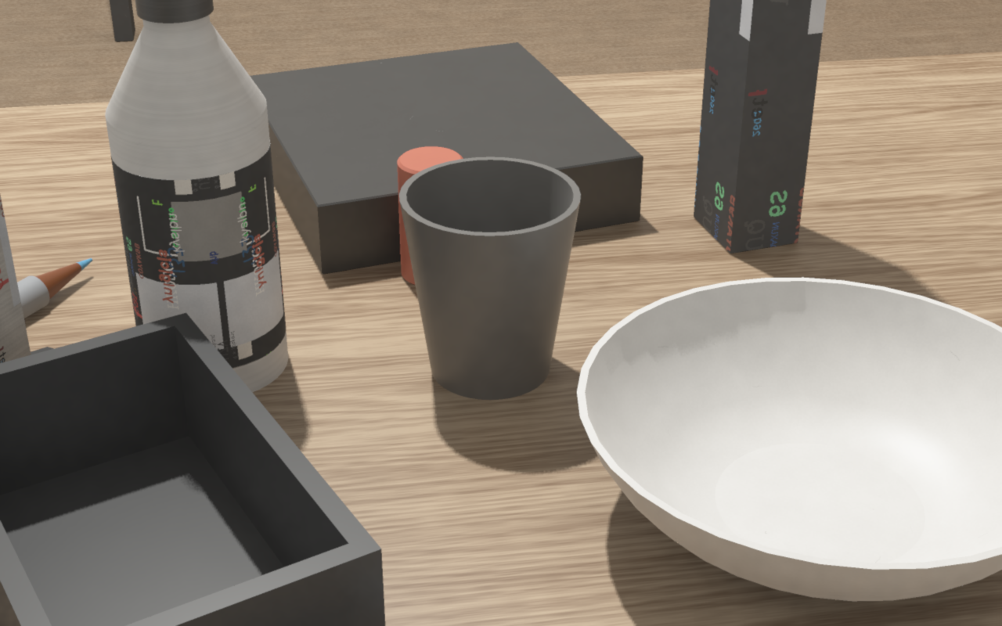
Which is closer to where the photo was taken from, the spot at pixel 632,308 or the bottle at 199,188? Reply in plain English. The spot at pixel 632,308 and the bottle at 199,188 differ in depth, and the closer of them is the bottle at 199,188.
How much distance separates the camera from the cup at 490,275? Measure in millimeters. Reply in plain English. Judging by eye, the cup at 490,275 is 590 millimeters from the camera.
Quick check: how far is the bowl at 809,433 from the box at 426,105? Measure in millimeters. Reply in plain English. A string stretched from the bowl at 809,433 to the box at 426,105 would measure 324 millimeters.
